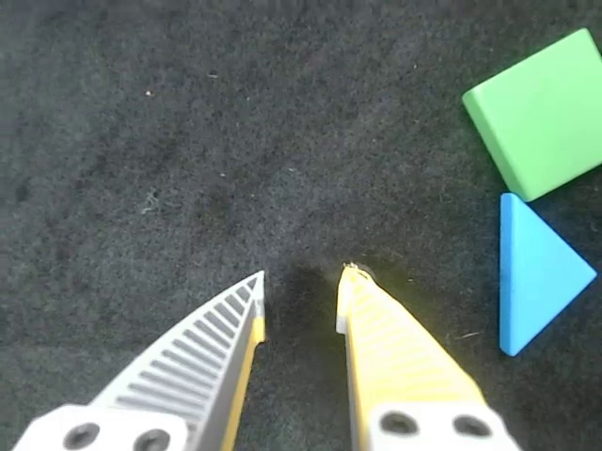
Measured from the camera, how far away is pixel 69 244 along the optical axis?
0.14 m

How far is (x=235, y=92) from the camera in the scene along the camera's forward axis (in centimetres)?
12.7

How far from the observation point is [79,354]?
13.8cm

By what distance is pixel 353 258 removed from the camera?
0.13m

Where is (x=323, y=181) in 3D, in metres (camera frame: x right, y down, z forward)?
(0.010, -0.012, 0.128)

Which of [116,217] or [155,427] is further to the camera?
[116,217]

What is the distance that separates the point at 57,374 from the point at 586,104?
0.18 meters

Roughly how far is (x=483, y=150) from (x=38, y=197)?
13.5cm

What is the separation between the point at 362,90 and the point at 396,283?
58mm

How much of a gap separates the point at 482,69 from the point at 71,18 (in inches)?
4.76

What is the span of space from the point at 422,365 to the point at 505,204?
0.06 m

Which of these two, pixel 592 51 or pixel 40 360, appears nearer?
pixel 592 51

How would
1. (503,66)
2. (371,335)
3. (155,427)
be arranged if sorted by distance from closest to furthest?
(155,427), (371,335), (503,66)

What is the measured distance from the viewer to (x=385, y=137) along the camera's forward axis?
0.13 meters

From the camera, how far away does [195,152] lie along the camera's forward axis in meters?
0.13

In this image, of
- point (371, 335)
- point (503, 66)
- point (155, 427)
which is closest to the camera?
point (155, 427)

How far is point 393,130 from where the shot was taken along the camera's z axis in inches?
4.95

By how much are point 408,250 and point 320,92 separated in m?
0.05

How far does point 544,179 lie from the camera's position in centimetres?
11.6

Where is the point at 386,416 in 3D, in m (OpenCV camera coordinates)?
(0.017, 0.034, 0.075)

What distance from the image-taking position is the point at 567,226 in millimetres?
126

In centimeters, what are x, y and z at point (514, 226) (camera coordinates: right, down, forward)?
(6.2, 0.2, 12.0)

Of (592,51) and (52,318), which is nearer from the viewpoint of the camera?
(592,51)
